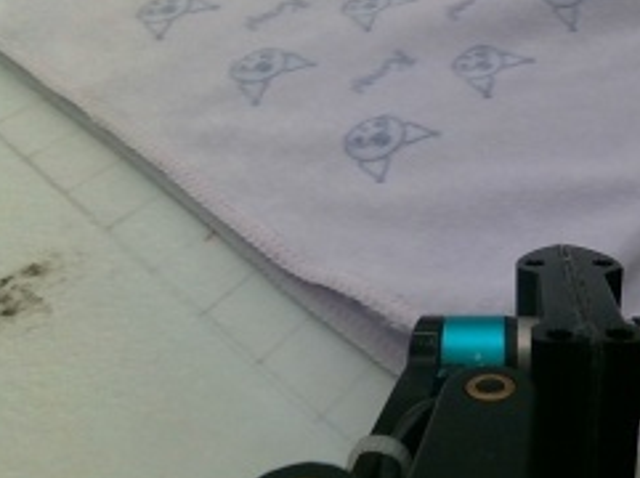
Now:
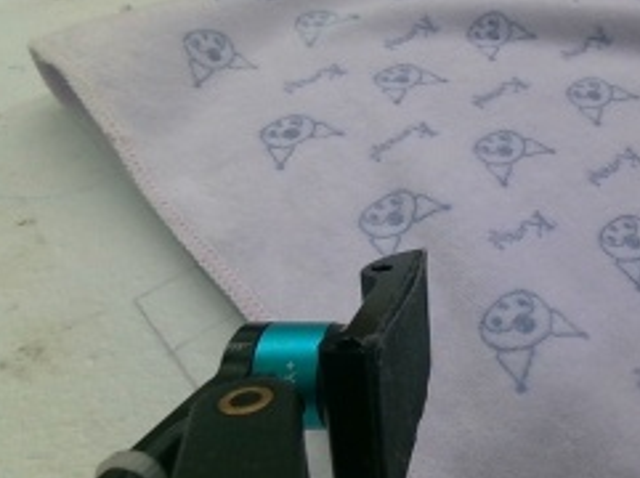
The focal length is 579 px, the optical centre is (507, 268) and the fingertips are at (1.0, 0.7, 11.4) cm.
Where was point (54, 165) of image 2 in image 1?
out of view
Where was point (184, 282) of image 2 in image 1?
[36, 110]
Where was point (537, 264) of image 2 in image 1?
[396, 91]
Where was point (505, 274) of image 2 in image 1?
[367, 103]
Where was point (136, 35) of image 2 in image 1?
out of view
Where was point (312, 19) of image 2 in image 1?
out of view
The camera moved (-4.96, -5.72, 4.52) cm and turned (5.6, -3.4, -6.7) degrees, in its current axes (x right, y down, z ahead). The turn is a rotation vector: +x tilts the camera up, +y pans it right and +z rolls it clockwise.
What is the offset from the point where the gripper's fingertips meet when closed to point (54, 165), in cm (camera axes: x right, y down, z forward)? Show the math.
Same point in image 1: out of view, so can't triangulate
Depth by eye ≈ 20.2 cm
Right of the camera ≈ -16.0 cm
Down from the camera ≈ -3.6 cm
From the fingertips = (right, down, depth) − fingertips = (-16.0, -3.6, 20.2) − (1.0, 0.7, 11.4) = (-17.0, -4.3, 8.8) cm
Would the fingertips close on that exact spot? no
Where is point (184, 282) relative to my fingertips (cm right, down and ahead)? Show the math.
Same point in image 1: (36, 110)
Lens distortion: small
Corrected for the turn = (36, 110) rotated by (-5.6, 3.4, 6.7) degrees = (118, 127)
Disparity in y = 127 − 282 = -155 px
Pixels from centre = 127 − 268 = -141 px
Depth = (focal length × move down − pixels from centre × move ahead) ÷ disparity = (579 × (-5.72) − (-141) × 4.52) ÷ (-155) = (-3311.88 − (-637.32)) ÷ (-155) = -2674.56 ÷ (-155) = 17.3 cm
Right of the camera = (x − centre x) × depth ÷ focal length = (184 − 507) × 17.3 ÷ 579 = -9.7 cm
Down from the camera = (y − centre y) × depth ÷ focal length = (282 − 268) × 17.3 ÷ 579 = 0.4 cm
From the fingertips = (right, down, depth) − fingertips = (-9.7, 0.4, 17.3) − (1.0, 0.7, 11.4) = (-10.7, -0.3, 5.9) cm
Would the fingertips close on that exact spot? no
